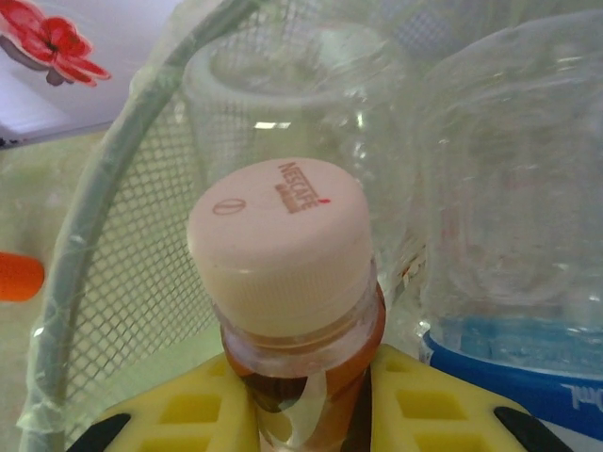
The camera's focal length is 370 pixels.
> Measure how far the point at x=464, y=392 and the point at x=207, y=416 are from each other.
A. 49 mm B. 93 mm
A.
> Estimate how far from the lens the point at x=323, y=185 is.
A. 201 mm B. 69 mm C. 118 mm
B.
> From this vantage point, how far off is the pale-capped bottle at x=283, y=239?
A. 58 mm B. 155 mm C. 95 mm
A.
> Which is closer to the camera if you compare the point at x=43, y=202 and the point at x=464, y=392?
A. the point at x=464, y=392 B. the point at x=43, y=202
A.
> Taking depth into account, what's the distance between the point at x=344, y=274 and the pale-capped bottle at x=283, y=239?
12 mm
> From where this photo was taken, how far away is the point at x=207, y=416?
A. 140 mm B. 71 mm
B.
